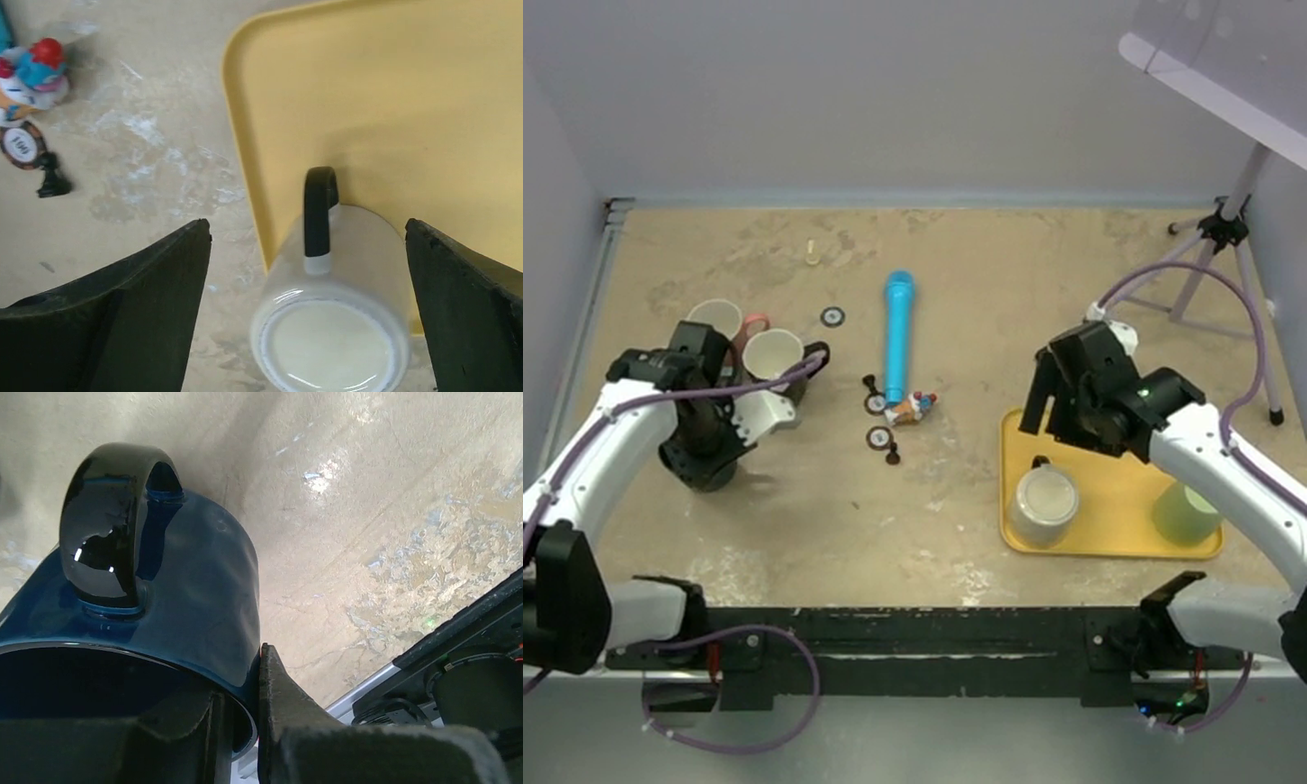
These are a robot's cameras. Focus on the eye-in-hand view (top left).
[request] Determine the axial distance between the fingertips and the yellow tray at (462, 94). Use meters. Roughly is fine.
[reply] 0.10 meters
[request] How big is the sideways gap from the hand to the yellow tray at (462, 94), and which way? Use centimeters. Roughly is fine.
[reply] right 9 centimeters
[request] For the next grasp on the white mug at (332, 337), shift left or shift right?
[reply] right
